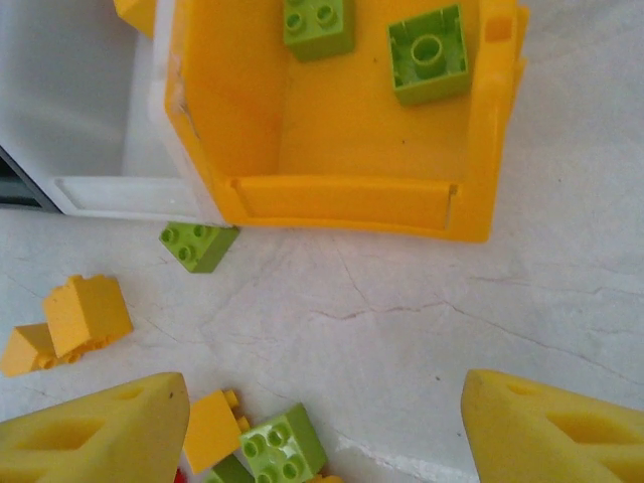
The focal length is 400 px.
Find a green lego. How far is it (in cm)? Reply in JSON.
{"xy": [430, 64], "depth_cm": 16.8}
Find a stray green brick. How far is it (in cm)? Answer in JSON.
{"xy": [197, 246], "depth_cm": 21.8}
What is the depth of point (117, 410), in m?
0.071
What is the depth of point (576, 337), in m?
0.163
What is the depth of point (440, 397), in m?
0.183
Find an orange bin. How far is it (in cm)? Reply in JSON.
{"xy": [294, 143], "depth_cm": 21.4}
